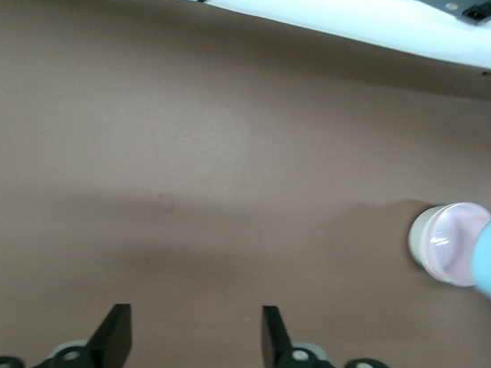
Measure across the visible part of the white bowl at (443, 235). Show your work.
Actual span ≈ 11.5 cm
Opposite edges: (436, 278), (456, 202)
Apparent span = sqrt((456 - 436)^2 + (278 - 202)^2) = 79 px
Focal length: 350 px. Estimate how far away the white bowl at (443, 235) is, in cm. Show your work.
Depth = focal length * actual span / apparent span = 350 * 11.5 / 79 = 50.9 cm
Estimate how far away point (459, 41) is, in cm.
52.2
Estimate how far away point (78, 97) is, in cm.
46.5
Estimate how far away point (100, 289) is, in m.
0.49
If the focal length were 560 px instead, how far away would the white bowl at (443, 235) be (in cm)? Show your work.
Depth = focal length * actual span / apparent span = 560 * 11.5 / 79 = 81.5 cm
